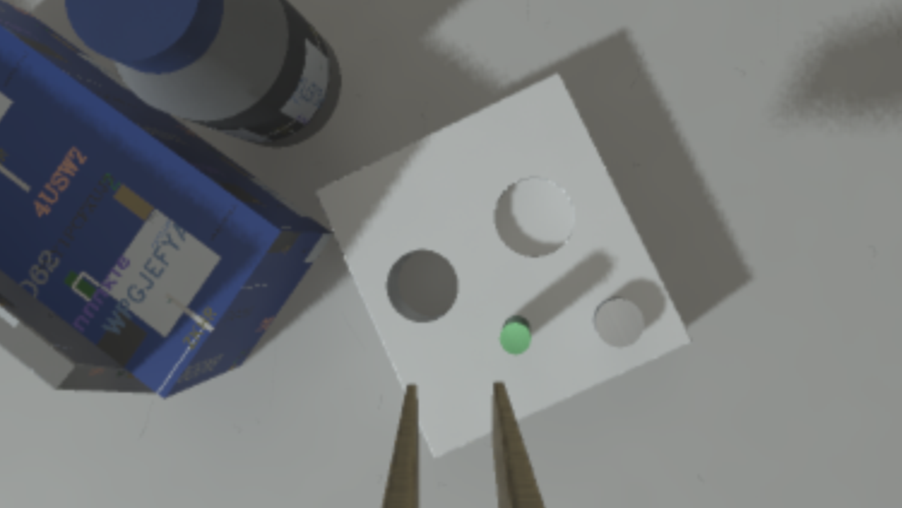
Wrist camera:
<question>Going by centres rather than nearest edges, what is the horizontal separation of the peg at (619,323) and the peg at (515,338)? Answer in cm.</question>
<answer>3 centimetres</answer>
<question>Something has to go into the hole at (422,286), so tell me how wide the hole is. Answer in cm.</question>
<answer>2 centimetres</answer>
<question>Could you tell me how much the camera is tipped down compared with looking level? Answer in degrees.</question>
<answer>84 degrees</answer>
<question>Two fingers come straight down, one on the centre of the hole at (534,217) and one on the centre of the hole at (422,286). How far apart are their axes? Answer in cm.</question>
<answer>4 centimetres</answer>
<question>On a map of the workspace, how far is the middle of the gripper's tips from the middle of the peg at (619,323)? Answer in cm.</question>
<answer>4 centimetres</answer>
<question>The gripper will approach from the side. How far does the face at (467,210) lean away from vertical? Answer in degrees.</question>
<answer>90 degrees</answer>
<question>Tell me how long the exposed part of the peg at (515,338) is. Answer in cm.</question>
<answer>2 centimetres</answer>
